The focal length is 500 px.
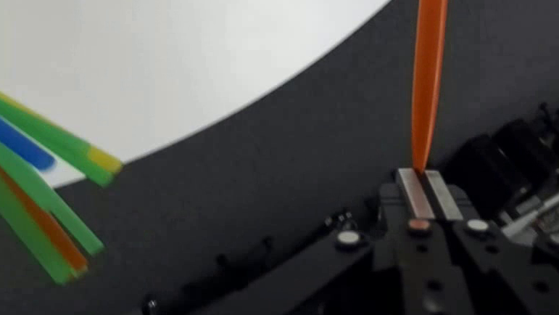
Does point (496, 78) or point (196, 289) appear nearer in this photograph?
point (496, 78)

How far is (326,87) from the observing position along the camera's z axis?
2239mm

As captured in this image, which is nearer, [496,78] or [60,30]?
[60,30]

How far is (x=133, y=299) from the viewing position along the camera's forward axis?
3.00m

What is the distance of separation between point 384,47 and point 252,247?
1.66m

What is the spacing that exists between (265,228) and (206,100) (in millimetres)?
2585

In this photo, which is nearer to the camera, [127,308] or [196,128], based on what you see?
[196,128]

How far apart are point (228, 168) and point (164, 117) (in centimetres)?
176.5

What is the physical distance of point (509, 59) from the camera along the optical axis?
297.8 cm

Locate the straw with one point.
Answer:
(433, 27)

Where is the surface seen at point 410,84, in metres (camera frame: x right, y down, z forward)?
(0.702, -0.392, 2.602)

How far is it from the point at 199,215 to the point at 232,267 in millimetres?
900

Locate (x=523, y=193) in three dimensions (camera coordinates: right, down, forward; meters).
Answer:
(1.875, 0.277, 3.682)

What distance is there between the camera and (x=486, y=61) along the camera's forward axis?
2.83 metres

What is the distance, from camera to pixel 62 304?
2.62 m

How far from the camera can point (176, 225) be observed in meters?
2.56

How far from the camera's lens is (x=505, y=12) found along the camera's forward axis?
2.50 metres

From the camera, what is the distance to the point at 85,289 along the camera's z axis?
2617 mm
